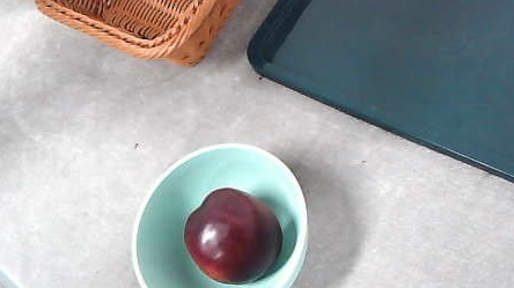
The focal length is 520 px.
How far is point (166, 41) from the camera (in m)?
0.404
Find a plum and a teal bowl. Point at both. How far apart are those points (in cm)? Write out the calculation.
Plum: at (234, 235), depth ≈ 32.2 cm
Teal bowl: at (158, 280), depth ≈ 34.3 cm
Offset in the image plane ≈ 6.0 cm
Depth offset = 34.3 − 32.2 = 2.1 cm
Straight-line distance = √(offset in the image plane² + depth offset²) = √(6.0² + 2.1²) = 6.4 cm
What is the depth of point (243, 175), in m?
0.382
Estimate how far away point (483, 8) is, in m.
0.382
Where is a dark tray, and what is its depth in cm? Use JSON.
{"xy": [446, 49], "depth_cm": 38.1}
